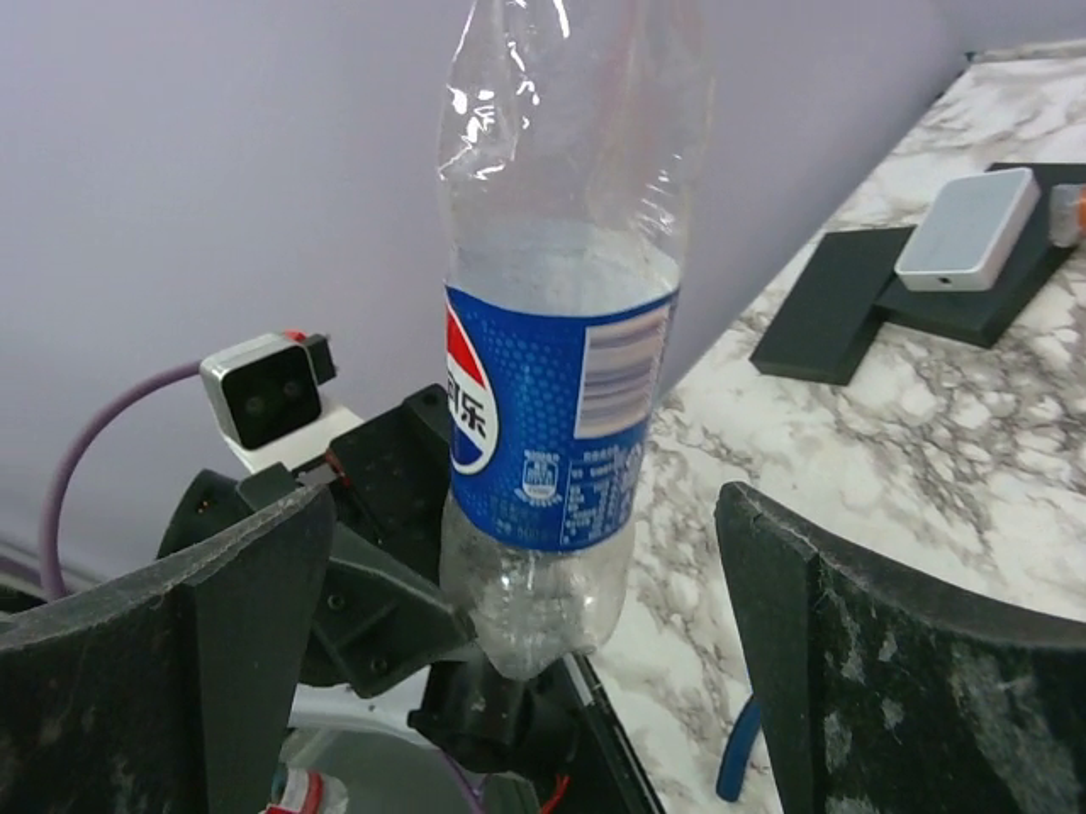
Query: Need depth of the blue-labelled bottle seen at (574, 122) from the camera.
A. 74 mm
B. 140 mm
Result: B
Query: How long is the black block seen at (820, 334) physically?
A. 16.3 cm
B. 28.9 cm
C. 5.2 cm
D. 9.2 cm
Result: A
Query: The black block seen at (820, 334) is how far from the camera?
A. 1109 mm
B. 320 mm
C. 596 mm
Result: C
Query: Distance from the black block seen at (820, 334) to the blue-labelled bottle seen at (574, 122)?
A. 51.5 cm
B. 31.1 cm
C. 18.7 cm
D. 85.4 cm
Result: A
